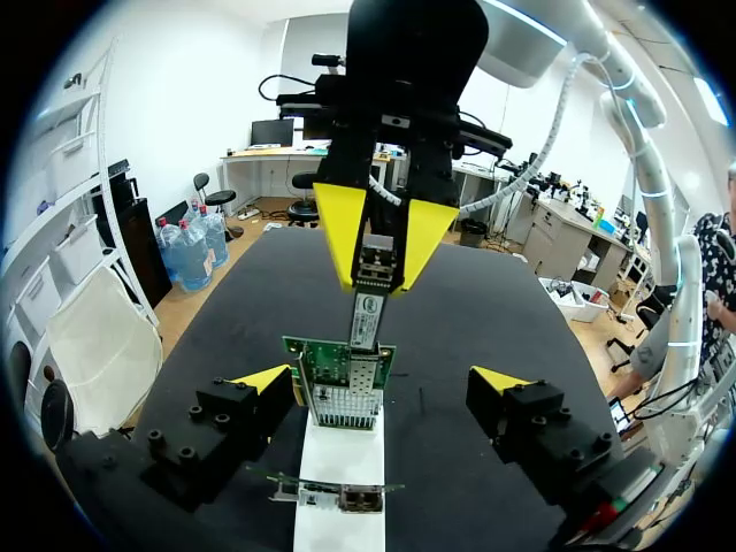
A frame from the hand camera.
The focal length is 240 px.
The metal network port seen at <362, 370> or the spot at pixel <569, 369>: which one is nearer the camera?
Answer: metal network port seen at <362, 370>
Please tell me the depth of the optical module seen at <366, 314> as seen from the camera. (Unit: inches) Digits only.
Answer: 4.5
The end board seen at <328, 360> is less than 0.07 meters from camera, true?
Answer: No.
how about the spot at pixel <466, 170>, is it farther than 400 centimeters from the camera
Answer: No.
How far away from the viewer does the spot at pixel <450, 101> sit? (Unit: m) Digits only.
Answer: 0.126
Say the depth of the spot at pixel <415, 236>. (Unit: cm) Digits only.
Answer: 11.7
